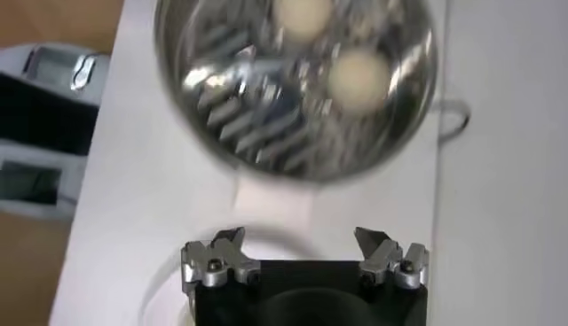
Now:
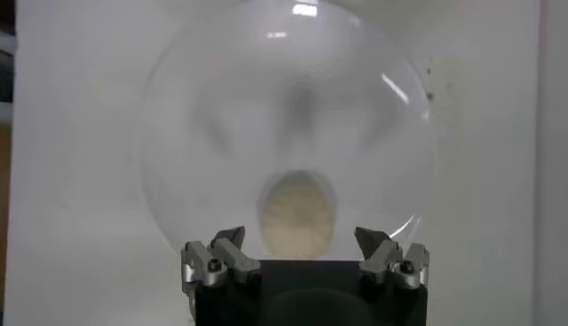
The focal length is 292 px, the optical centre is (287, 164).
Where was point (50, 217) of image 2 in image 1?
out of view
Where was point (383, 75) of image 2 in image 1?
hidden
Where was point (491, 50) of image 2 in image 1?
hidden
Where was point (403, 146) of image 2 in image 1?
out of view
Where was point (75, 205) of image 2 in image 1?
out of view
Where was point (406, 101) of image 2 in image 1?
hidden
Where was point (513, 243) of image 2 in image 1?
out of view
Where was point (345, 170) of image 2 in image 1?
out of view
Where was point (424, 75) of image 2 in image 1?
hidden
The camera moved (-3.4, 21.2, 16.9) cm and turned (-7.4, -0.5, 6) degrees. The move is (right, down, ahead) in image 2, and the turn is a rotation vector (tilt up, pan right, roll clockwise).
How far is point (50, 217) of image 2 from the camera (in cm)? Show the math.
In image 1: out of view, so can't triangulate
Estimated depth: about 28.0 cm
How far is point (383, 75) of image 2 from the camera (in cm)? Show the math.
In image 1: hidden, so can't triangulate
Estimated depth: about 31.4 cm
